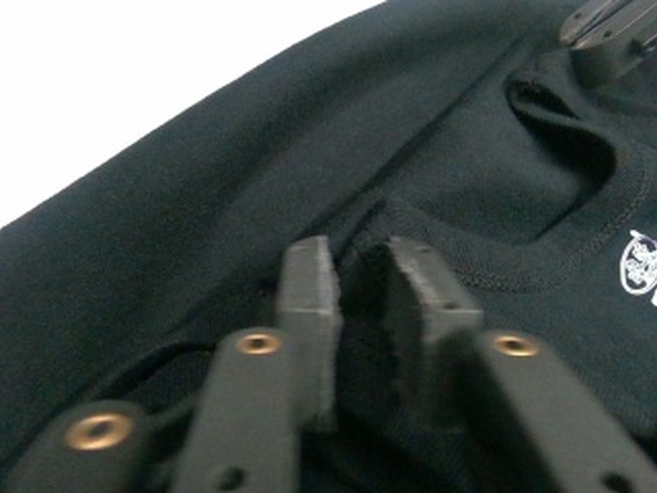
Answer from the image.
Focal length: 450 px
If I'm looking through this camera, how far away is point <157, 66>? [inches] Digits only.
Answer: 6.2
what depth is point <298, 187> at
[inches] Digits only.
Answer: 4.7
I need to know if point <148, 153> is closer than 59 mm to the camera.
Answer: no
